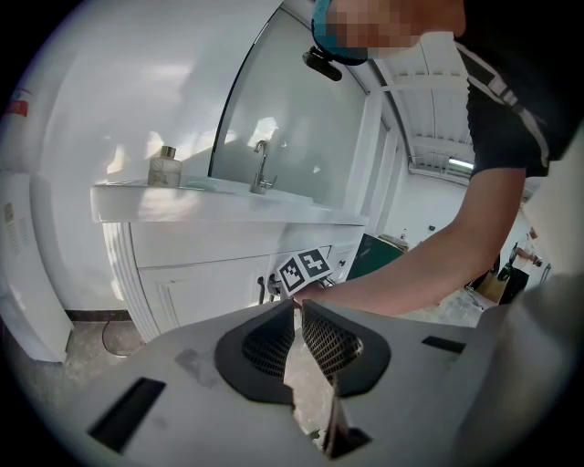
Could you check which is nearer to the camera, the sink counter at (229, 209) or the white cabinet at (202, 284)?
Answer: The sink counter
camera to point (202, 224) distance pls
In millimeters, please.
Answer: 206 mm
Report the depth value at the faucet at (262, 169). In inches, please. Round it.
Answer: 26 in
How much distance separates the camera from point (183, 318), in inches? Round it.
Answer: 9 in
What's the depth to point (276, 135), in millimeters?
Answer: 809 mm
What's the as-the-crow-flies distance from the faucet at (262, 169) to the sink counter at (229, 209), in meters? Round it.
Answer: 0.54 m
